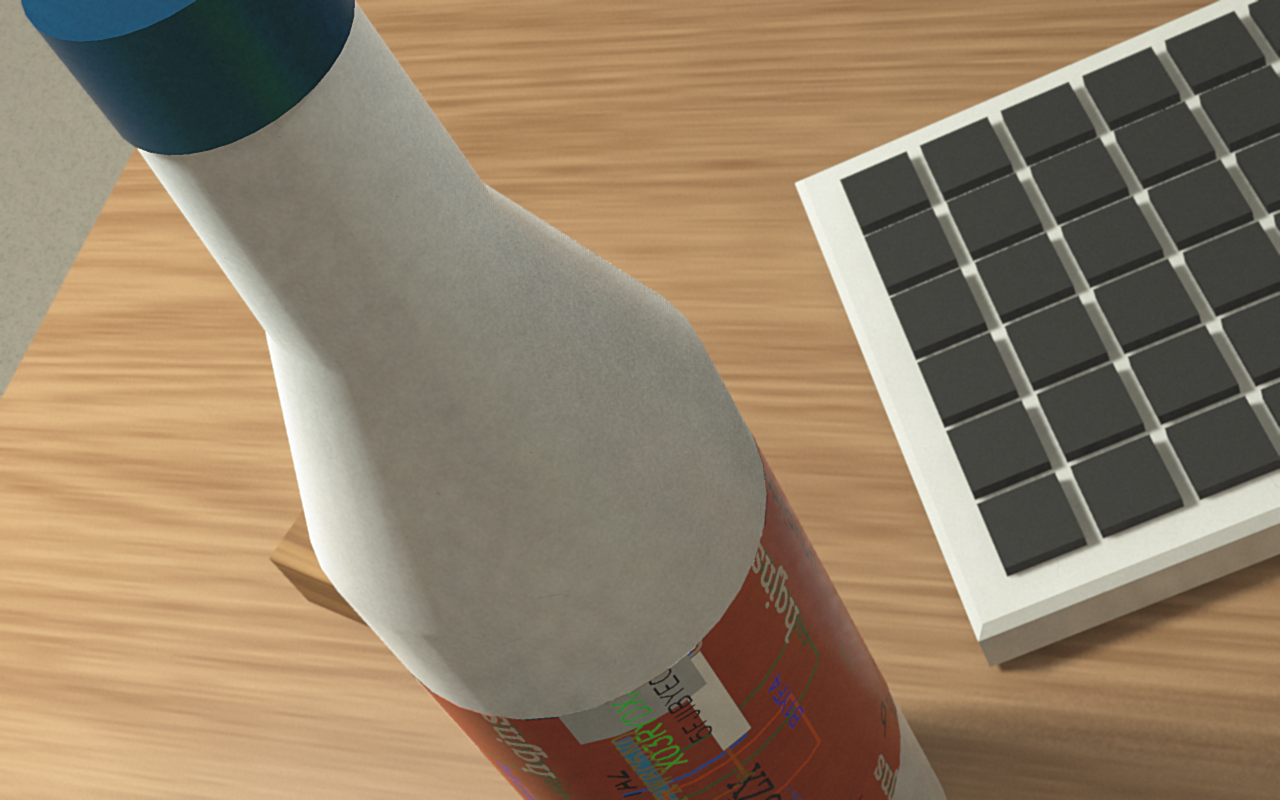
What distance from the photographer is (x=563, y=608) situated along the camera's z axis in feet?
0.853

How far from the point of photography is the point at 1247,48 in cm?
43.7

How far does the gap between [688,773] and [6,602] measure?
0.255 metres

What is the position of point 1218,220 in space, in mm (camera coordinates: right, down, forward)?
(116, -36, 413)

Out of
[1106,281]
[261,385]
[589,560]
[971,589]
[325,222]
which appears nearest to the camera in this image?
[325,222]

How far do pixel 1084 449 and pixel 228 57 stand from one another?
230mm

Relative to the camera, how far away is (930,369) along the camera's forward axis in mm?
416

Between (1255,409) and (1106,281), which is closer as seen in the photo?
(1255,409)

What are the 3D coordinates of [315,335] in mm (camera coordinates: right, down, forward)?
(-38, -7, 238)

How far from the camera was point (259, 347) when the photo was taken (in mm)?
516

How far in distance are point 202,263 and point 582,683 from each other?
300 mm

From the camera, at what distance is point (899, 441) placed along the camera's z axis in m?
0.414

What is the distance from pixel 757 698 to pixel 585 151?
24.8cm

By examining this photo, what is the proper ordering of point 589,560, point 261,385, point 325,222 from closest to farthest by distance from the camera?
1. point 325,222
2. point 589,560
3. point 261,385

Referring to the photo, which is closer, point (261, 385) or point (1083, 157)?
point (1083, 157)

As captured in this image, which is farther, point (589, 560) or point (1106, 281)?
point (1106, 281)

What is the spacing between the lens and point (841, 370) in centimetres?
44.6

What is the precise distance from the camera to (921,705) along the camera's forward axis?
0.392 m

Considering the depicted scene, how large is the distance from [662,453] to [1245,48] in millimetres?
231

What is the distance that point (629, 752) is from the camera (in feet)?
0.943

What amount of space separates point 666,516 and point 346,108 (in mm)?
72

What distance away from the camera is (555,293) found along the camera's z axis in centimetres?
25.1

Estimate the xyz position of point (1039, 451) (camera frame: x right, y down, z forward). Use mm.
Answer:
(77, 10, 396)
